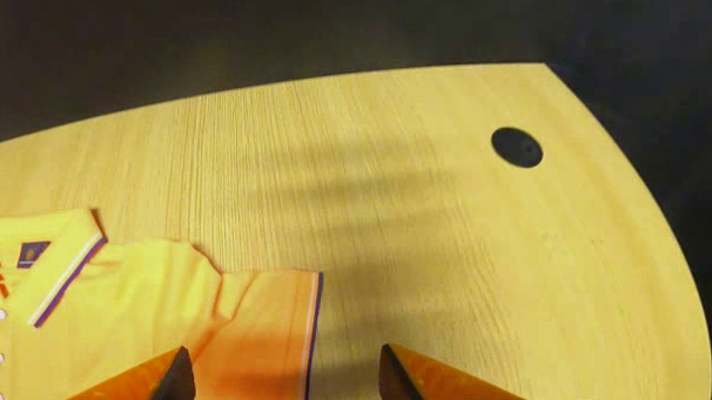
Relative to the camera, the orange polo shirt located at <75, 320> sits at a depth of 8 inches.
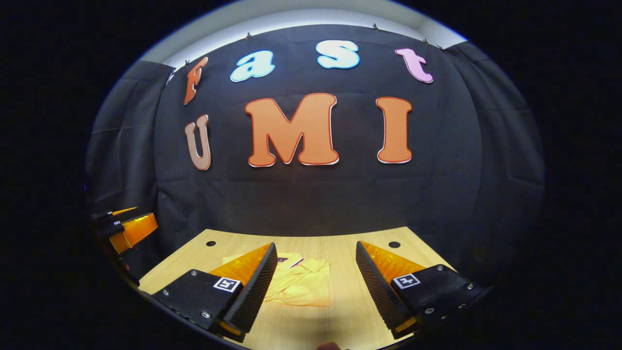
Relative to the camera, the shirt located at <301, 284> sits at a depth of 14 inches.
